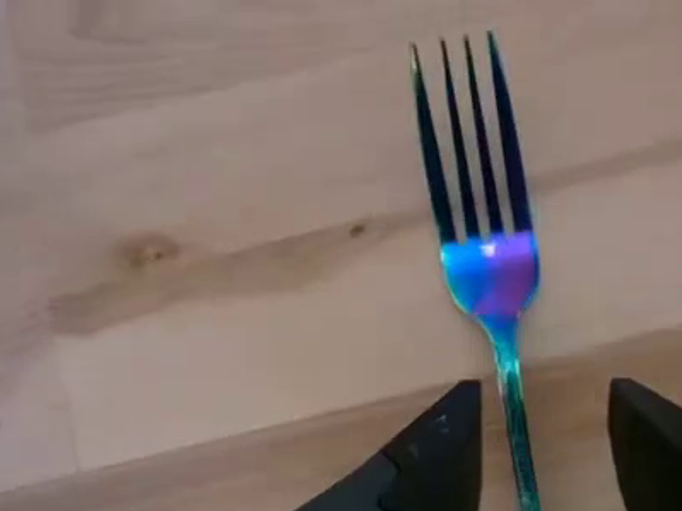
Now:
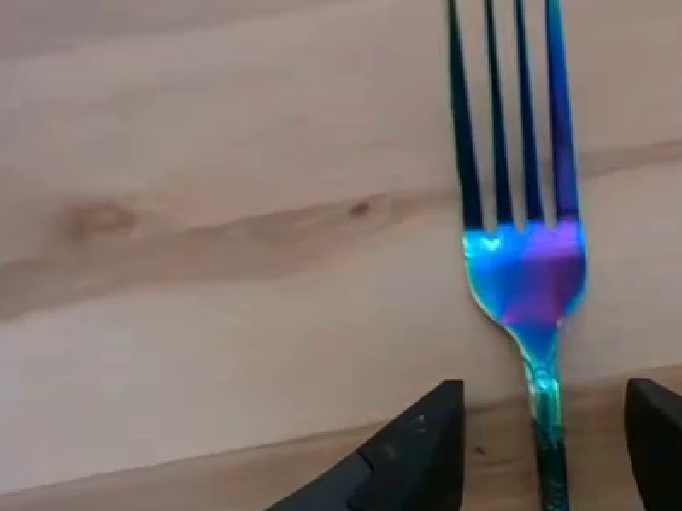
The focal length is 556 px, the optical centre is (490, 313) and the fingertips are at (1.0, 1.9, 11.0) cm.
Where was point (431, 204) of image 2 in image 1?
[413, 222]
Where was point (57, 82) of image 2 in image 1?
[105, 141]
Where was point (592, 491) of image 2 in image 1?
[551, 444]
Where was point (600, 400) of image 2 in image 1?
[553, 374]
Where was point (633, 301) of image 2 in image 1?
[579, 291]
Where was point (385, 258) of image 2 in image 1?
[380, 268]
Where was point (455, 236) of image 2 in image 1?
[435, 248]
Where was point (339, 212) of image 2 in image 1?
[342, 233]
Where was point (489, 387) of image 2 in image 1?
[466, 367]
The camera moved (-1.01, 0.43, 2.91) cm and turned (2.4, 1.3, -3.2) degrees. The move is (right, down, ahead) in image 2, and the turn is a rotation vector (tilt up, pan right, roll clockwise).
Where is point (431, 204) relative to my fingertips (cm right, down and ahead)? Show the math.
Match in image 1: (413, 222)
Lens distortion: small
Without the rotation = (413, 222) rotated by (-2.4, -1.3, 3.2) degrees = (405, 241)
Disparity in y = 241 − 204 = 37 px
Pixels from centre = 241 − 313 = -72 px
Depth = (focal length × move down − pixels from centre × move ahead) / disparity = (556 × 0.43 − (-72) × 2.91) / 37 = (239.08 − (-209.52)) / 37 = 448.6 / 37 = 12.1 cm
Right of the camera = (x − centre x) × depth / focal length = (431 − 490) × 12.1 / 556 = -1.3 cm
Down from the camera = (y − centre y) × depth / focal length = (204 − 313) × 12.1 / 556 = -2.4 cm
Offset = (right, down, depth) − fingertips = (-1.3, -2.4, 12.1) − (1.0, 1.9, 11.0) = (-2.3, -4.3, 1.1) cm
Between the fingers? no
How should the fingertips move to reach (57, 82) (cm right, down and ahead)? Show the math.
Match in image 1: (105, 141)
Lens distortion: small
Without the rotation = (105, 141) rotated by (-2.4, -1.3, 3.2) degrees = (101, 142)
Disparity in y = 142 − 82 = 60 px
Pixels from centre = 142 − 313 = -171 px
Depth = (focal length × move down − pixels from centre × move ahead) / disparity = (556 × 0.43 − (-171) × 2.91) / 60 = (239.08 − (-497.61)) / 60 = 736.69 / 60 = 12.3 cm
Right of the camera ≈ -9.7 cm
Down from the camera ≈ -5.2 cm
Offset = (right, down, depth) − fingertips = (-9.7, -5.2, 12.3) − (1.0, 1.9, 11.0) = (-10.7, -7.1, 1.3) cm
Between the fingers? no
